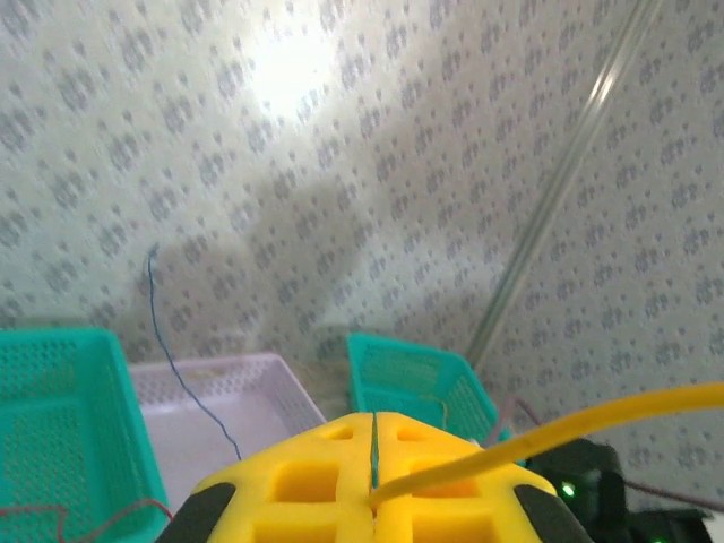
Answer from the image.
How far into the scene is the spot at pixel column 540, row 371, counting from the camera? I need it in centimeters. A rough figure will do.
100
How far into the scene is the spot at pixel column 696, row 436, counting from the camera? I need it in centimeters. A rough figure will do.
74
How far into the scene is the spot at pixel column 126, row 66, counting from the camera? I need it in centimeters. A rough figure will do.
55
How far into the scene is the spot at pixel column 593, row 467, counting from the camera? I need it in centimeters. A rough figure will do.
35
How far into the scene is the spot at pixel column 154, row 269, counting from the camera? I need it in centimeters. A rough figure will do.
68
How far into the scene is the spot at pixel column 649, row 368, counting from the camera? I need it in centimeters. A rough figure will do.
81
